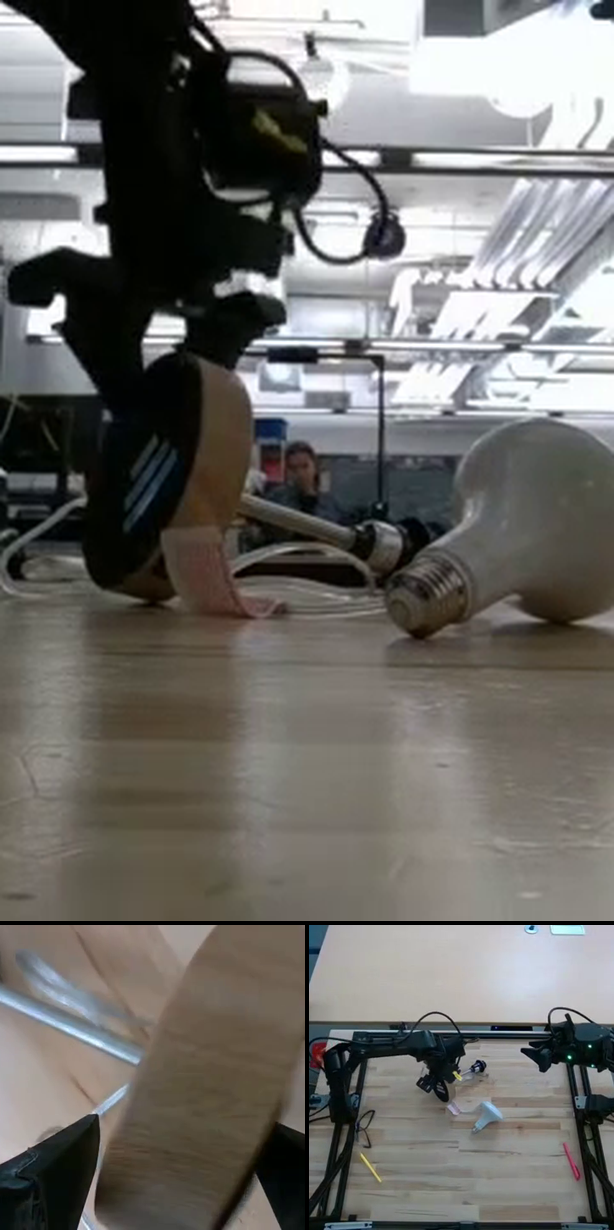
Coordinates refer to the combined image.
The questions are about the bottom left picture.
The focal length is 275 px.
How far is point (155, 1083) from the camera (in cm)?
6.8
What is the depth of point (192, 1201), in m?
0.071
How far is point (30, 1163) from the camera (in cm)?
6.7
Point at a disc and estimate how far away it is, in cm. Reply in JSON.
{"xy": [218, 1077], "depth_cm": 6.8}
